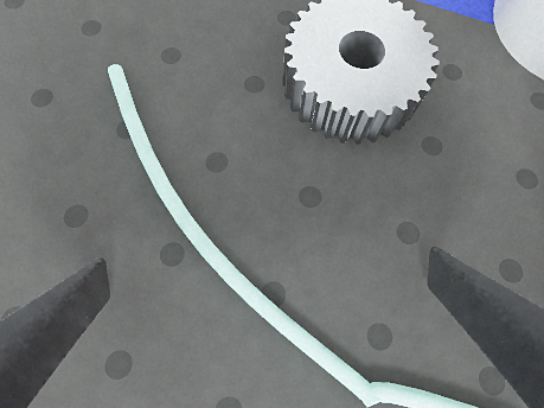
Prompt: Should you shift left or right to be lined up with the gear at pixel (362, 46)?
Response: Right

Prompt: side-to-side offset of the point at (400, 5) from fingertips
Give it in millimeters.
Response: Right by 52 mm

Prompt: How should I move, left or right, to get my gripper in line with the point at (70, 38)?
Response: Left

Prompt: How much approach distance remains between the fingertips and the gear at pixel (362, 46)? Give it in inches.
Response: Around 1.8 in

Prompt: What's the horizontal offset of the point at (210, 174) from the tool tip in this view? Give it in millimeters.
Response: Left by 22 mm

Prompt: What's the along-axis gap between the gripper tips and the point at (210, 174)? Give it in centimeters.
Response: Around 2.7 cm

